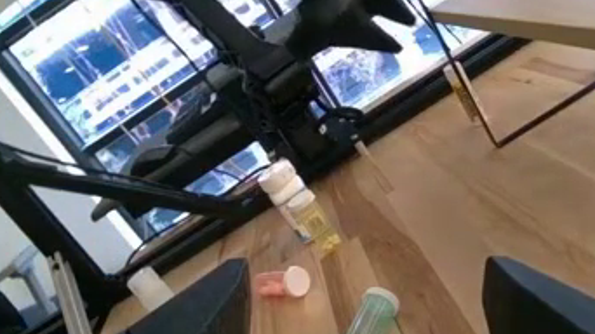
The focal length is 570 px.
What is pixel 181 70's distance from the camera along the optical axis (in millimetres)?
3169

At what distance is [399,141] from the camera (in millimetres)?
694

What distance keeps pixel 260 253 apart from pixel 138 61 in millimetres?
2702

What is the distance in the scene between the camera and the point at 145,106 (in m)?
3.188

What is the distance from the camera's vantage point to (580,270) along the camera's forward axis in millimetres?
339

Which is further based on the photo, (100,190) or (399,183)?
(100,190)

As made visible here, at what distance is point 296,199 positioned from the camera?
53.3 cm

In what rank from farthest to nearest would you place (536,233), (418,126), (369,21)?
(418,126)
(369,21)
(536,233)

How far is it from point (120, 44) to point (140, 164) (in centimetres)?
218.5

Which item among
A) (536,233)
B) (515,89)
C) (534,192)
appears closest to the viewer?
(536,233)

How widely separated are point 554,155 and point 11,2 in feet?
10.215

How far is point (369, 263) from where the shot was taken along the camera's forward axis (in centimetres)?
48.6

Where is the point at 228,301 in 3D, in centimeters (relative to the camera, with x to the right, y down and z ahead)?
(-1.0, 2.1, 8.6)

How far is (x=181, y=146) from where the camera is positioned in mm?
1103

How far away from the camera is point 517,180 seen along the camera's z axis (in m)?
0.469

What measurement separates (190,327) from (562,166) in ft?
1.442

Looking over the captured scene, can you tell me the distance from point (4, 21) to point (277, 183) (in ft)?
9.702

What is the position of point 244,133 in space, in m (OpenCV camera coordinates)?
(-0.097, -0.062, 1.055)

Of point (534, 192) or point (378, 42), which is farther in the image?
point (378, 42)

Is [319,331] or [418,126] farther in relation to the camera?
[418,126]

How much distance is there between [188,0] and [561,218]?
50.9cm

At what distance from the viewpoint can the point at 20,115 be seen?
284.3cm

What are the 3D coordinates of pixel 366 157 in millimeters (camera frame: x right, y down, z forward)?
(88, -12, 709)
